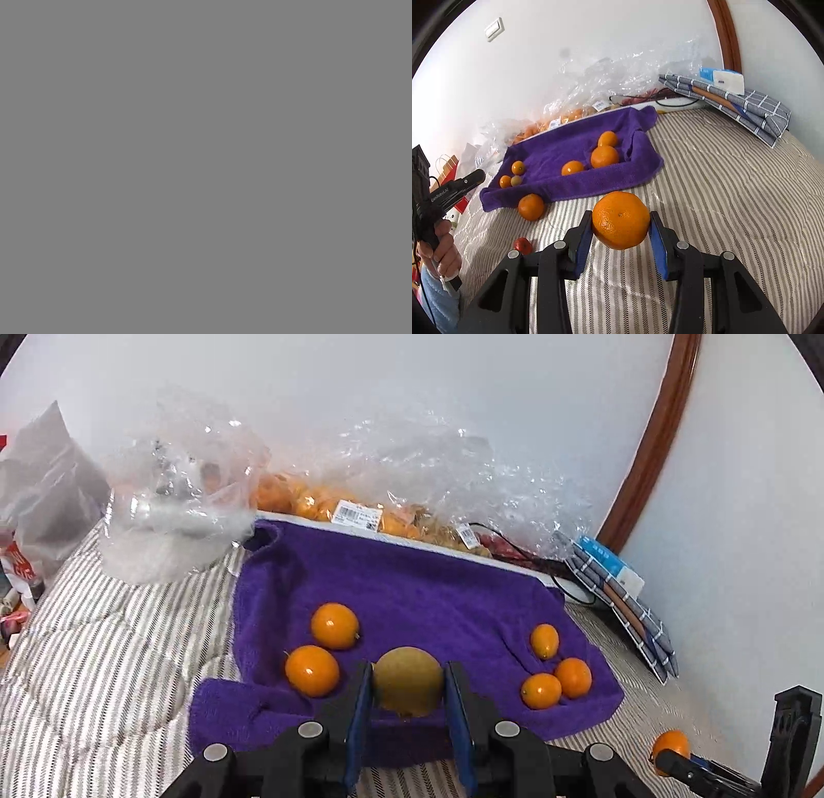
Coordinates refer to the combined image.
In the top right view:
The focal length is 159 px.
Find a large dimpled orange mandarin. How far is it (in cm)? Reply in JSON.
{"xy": [621, 220], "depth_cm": 10.0}
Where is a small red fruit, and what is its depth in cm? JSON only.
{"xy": [523, 245], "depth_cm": 15.7}
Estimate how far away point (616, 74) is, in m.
0.41
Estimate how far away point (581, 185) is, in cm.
20.1
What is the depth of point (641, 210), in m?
0.11
